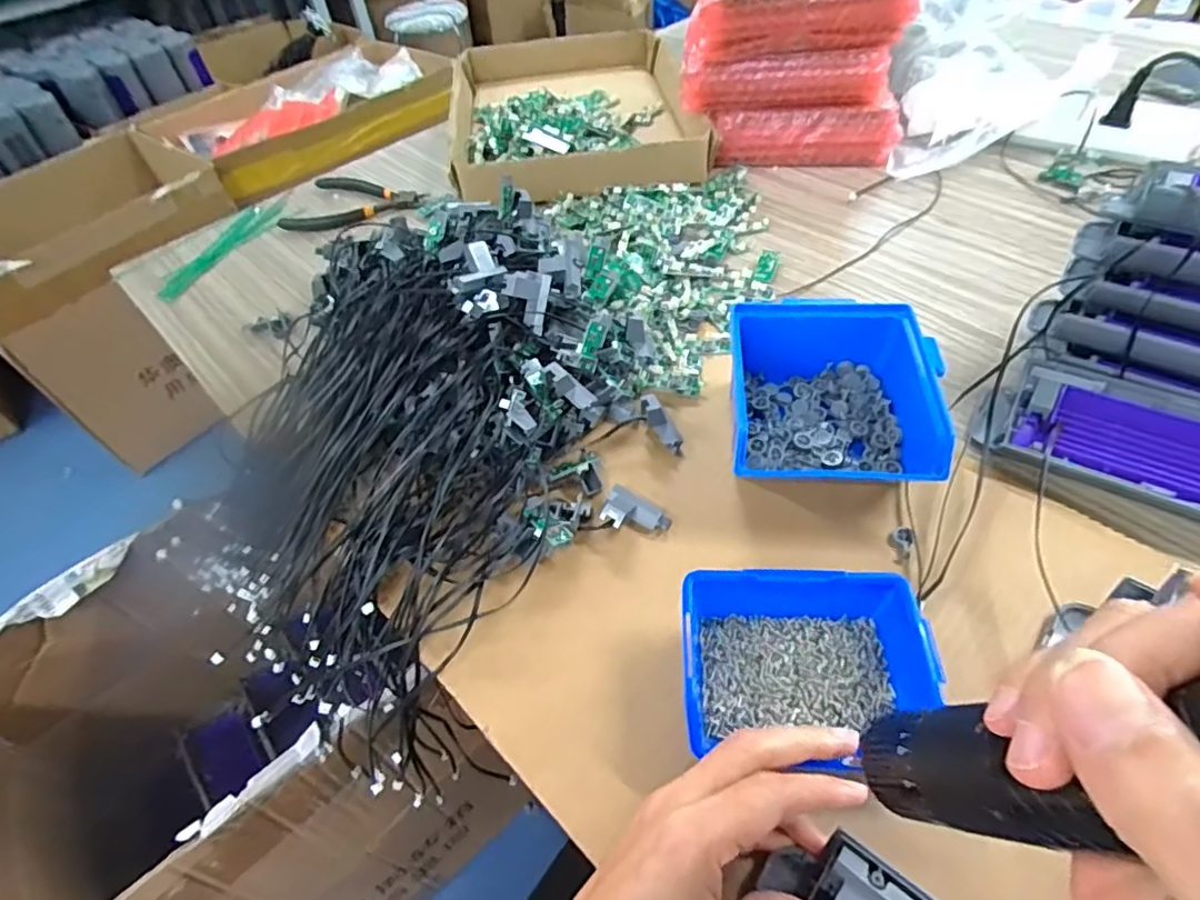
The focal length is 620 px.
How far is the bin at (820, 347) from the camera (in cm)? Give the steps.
Edges: (730, 395), (944, 394)
Physical span parallel to the image plane: about 13.9 cm
Span in pixels = sqrt((944 - 730)^2 + (395 - 394)^2) = 214 px
Depth = focal length * physical span / span in pixels = 620 * 13.9 / 214 = 40.3 cm
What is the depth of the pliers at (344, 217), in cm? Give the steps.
Edges: (277, 223), (428, 194)
Physical span parallel to the image plane: about 16.8 cm
Span in pixels = sqrt((428 - 277)^2 + (223 - 194)^2) = 154 px
Depth = focal length * physical span / span in pixels = 620 * 16.8 / 154 = 67.6 cm
